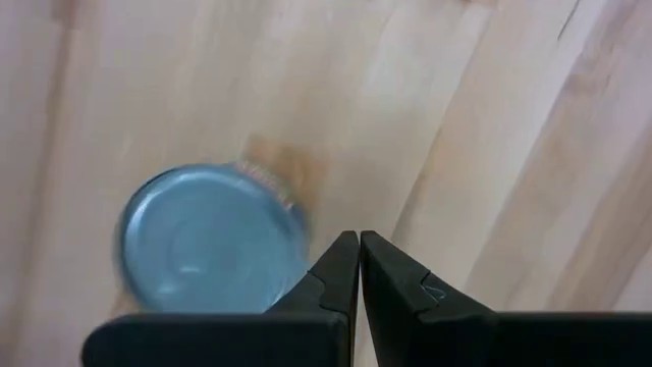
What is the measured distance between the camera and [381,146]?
16.4 centimetres

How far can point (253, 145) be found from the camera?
16.7 centimetres

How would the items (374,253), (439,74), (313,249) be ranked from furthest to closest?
(313,249) → (439,74) → (374,253)

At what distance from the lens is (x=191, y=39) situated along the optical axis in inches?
6.23

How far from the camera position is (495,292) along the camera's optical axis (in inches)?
6.93

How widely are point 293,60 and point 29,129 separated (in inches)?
5.68

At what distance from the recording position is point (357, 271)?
7.7 centimetres

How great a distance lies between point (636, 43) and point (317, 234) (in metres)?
0.174

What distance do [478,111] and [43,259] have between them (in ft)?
0.815

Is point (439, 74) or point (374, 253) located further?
point (439, 74)

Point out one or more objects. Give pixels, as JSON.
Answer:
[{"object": "blue-lidded tin", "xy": [204, 245]}]

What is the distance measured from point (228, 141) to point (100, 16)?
0.085m

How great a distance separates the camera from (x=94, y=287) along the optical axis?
0.187m

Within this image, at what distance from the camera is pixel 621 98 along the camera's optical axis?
6.06 inches

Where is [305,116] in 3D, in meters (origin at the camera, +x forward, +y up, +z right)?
(0.163, 0.034, -0.012)

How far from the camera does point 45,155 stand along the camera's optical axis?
0.569 feet

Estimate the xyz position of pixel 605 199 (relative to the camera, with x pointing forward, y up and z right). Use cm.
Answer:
(16.3, -0.6, 13.9)
